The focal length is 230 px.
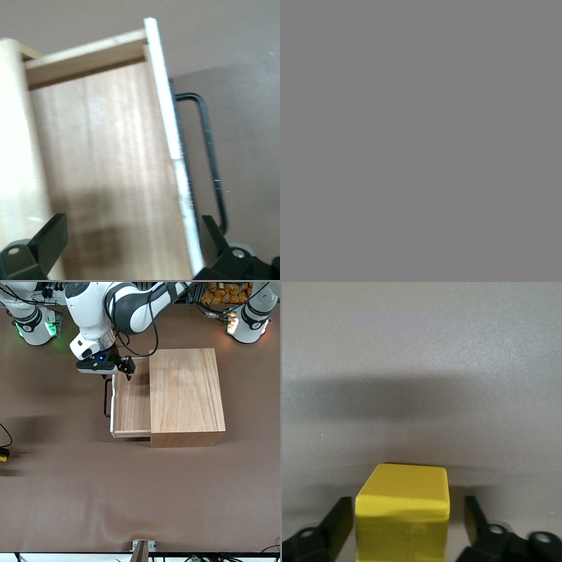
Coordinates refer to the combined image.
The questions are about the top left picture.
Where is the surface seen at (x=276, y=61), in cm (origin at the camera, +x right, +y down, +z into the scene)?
(22.5, -12.9, 36.4)

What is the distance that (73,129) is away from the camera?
0.273 meters

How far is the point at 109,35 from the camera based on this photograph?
1.412 ft

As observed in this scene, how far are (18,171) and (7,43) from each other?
131 millimetres

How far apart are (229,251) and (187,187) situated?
97 millimetres

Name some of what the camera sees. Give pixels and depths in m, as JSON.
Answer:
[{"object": "drawer floor", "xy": [111, 163], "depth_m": 0.262}]

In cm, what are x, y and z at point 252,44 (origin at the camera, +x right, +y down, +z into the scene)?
(18.9, -16.1, 37.3)

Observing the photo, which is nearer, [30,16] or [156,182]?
[156,182]

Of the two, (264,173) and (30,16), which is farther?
(30,16)

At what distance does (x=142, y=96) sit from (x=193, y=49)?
202 mm

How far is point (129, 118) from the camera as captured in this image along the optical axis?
0.257 m

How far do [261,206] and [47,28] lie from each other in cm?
52.7

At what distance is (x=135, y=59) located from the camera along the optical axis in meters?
0.255

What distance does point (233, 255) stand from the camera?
0.330 feet

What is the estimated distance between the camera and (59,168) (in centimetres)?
27.7

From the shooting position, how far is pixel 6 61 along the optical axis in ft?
0.768

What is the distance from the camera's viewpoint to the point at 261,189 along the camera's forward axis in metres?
0.373
